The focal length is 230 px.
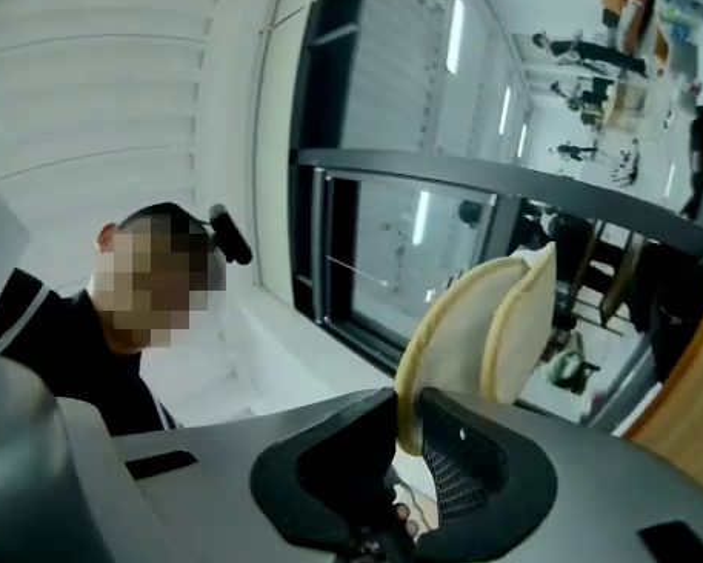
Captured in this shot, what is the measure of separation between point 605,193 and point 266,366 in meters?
1.932

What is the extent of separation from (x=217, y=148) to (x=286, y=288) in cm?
98.3

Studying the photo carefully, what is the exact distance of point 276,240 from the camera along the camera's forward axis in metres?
1.422

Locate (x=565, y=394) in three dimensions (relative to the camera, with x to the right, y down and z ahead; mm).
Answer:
(1050, 605, 802)

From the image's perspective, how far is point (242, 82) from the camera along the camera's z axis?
3.789ft

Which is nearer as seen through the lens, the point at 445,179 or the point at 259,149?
the point at 445,179

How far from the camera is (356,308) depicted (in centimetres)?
138.2

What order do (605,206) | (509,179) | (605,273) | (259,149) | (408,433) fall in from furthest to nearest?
1. (259,149)
2. (605,273)
3. (509,179)
4. (605,206)
5. (408,433)

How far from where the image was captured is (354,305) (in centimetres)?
138.7

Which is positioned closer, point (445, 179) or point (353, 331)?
point (445, 179)

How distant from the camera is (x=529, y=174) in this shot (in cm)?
44.1

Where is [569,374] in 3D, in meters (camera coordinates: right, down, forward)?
(1.261, 0.585, 0.949)

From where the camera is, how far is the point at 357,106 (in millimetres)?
1181

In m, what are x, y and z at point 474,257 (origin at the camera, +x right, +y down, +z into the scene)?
(0.372, -0.073, 0.639)

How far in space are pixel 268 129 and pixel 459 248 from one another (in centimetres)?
123.9

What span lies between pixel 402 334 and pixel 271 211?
40.72 inches

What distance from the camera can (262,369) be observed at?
1746mm

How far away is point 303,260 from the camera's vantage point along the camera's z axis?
1.403 metres

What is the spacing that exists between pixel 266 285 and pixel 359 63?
156.9 centimetres

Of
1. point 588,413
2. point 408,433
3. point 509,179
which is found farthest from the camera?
point 588,413

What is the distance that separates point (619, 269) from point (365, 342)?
1389 mm

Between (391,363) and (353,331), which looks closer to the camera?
(391,363)

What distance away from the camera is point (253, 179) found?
4.802 ft
